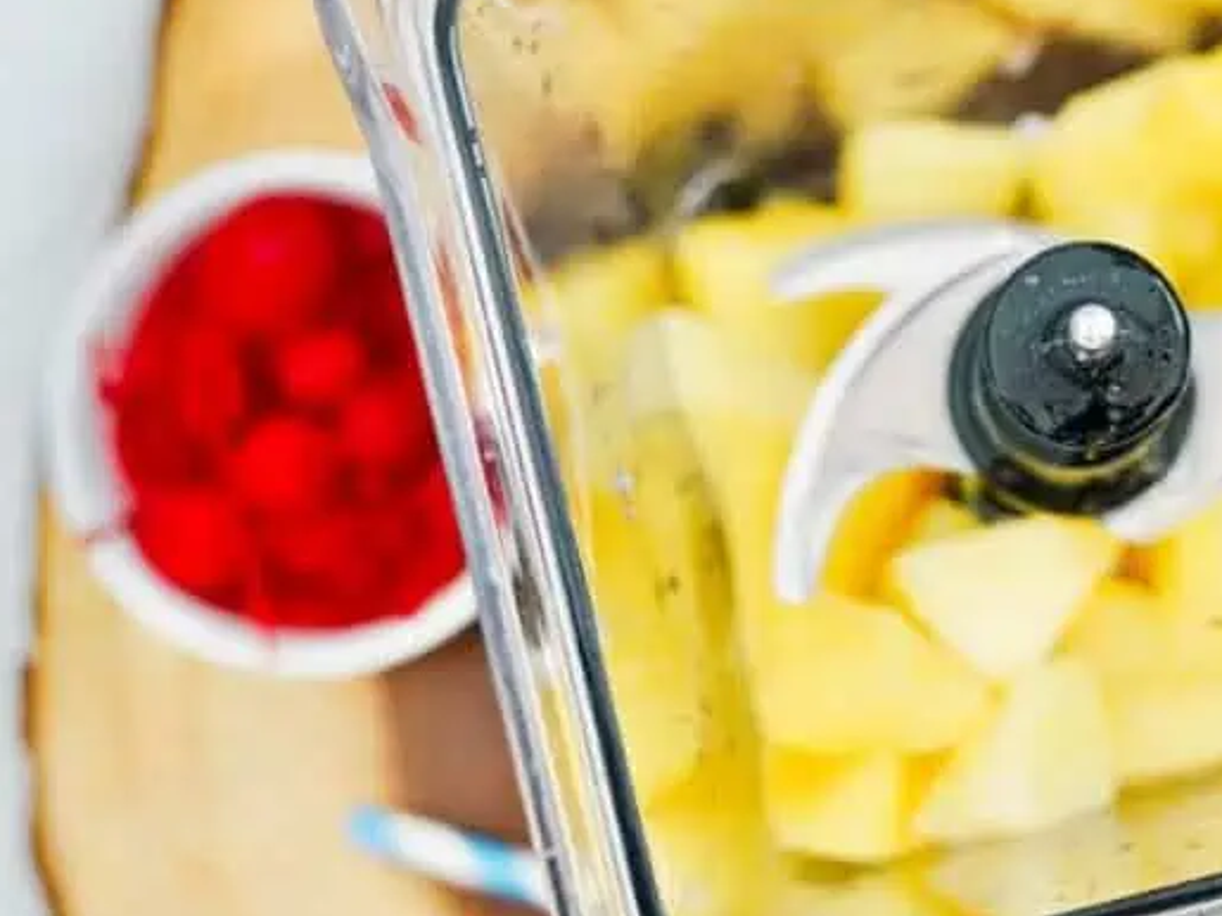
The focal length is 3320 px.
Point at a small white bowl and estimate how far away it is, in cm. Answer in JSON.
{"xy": [98, 461], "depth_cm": 48.3}
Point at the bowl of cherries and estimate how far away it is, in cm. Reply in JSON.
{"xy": [257, 428], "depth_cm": 48.3}
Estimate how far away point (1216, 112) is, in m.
0.457
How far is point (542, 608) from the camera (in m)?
0.425
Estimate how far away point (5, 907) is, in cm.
50.6
